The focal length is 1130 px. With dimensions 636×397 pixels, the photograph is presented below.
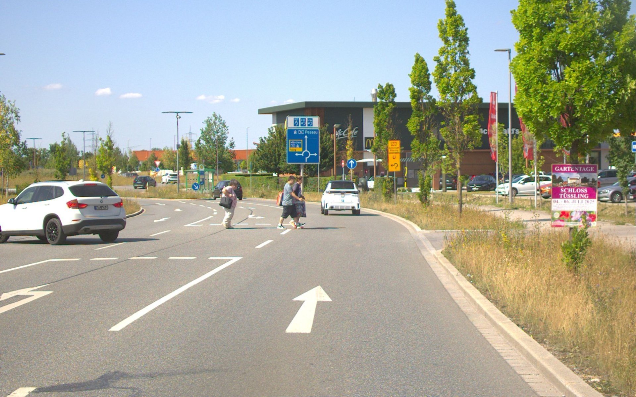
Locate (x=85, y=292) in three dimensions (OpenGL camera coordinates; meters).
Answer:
(-3.02, -1.28, -14.90)

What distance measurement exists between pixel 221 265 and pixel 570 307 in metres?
9.96

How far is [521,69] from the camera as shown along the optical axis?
617 inches

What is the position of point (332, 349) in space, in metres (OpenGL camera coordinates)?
(0.14, -1.37, -10.10)

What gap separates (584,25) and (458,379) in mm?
8154

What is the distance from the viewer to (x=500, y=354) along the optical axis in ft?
32.3

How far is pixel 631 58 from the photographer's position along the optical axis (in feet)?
48.0

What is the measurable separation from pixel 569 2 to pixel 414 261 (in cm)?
714

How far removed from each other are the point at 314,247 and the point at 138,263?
5.51 m

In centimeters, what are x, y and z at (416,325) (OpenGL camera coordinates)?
(105, -136, -1185)

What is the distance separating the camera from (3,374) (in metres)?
8.71

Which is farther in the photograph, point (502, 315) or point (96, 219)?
point (96, 219)

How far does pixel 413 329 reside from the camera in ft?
37.7

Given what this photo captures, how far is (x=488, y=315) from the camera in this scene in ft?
41.8

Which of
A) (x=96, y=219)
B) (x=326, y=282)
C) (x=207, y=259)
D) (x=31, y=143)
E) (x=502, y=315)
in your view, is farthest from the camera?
(x=31, y=143)

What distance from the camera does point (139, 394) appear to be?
797cm

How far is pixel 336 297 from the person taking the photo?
1456 cm

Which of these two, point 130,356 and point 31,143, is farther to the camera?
point 31,143

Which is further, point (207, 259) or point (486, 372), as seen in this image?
point (207, 259)

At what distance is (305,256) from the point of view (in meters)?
22.0

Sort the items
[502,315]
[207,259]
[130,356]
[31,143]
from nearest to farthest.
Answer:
[130,356] → [502,315] → [207,259] → [31,143]

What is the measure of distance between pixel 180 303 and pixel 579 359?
5.94 metres

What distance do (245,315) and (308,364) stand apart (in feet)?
11.0
